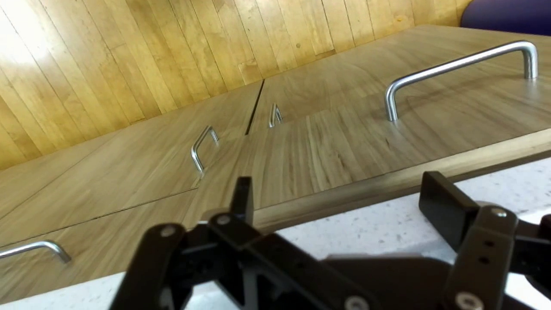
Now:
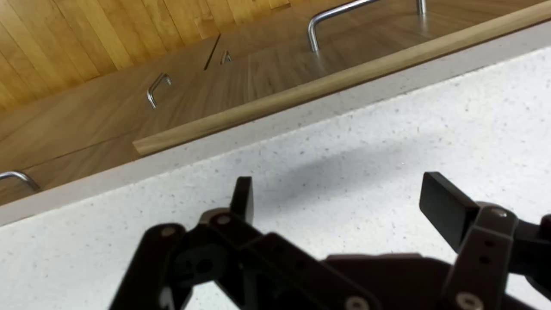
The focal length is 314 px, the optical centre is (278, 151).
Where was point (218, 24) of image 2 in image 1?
[261, 70]
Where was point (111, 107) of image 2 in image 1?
[153, 158]
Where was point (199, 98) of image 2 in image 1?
[255, 173]
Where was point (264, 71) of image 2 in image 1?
[331, 142]
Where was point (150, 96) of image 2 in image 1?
[194, 154]
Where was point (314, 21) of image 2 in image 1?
[394, 88]
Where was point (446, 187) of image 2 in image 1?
on the gripper
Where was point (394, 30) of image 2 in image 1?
[499, 100]
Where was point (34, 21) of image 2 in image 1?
[89, 67]
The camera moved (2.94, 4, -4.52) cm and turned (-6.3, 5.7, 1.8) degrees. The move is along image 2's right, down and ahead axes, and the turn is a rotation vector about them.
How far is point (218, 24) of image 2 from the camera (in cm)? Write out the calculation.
Same point in image 1: (261, 70)
Lens distortion: small
Corrected for the turn = (261, 70) rotated by (6.3, -5.7, -1.8) degrees = (225, 32)
Disparity in y = 32 − 24 = 8 px, too small to triangulate
Estimated depth ≈ 95.1 cm
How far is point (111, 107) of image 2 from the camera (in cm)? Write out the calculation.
Same point in image 1: (153, 158)
Lens distortion: small
Corrected for the turn = (153, 158) rotated by (6.3, -5.7, -1.8) degrees = (114, 128)
Disparity in y = 128 − 107 = 21 px
Pixels from centre = 128 − 151 = -23 px
Depth = (focal length × move down − pixels from centre × move ahead) / disparity = (314 × 4 − (-23) × (-4.52)) / 21 = (1256 − 103.96) / 21 = 1152.04 / 21 = 54.9 cm
